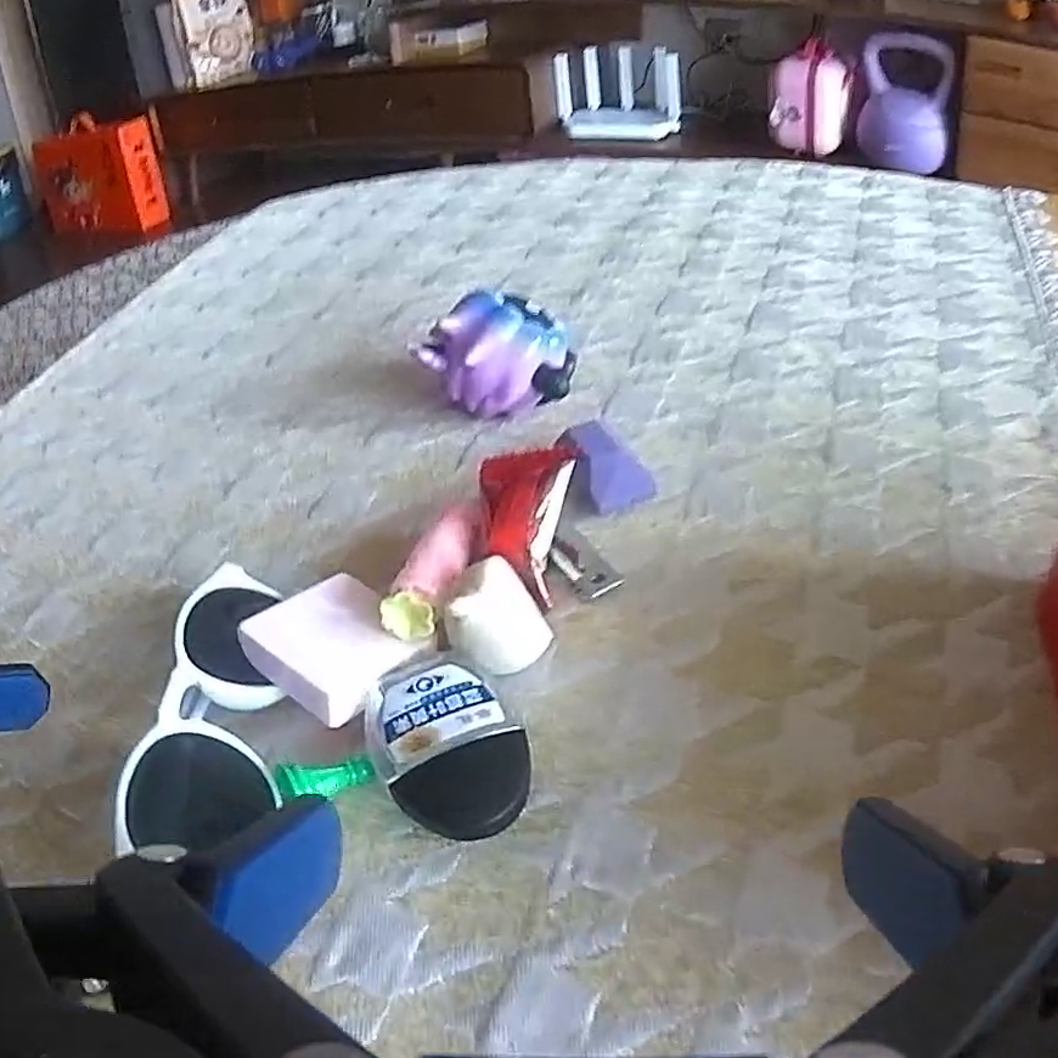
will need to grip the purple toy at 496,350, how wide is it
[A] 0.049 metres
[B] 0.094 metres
A
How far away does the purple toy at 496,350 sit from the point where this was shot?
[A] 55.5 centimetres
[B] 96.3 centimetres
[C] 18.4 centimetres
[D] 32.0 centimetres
D
